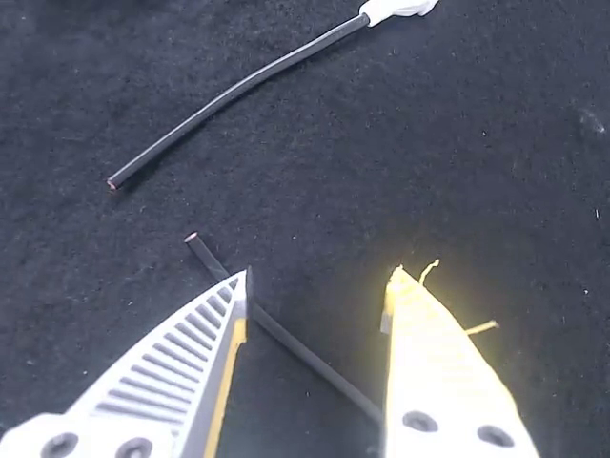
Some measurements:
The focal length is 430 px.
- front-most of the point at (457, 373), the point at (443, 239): the point at (457, 373)
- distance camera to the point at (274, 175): 175 mm
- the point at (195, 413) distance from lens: 79 mm
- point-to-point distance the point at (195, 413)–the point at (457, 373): 51 mm
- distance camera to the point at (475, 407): 78 mm
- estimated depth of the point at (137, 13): 171 mm
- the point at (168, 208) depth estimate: 161 mm
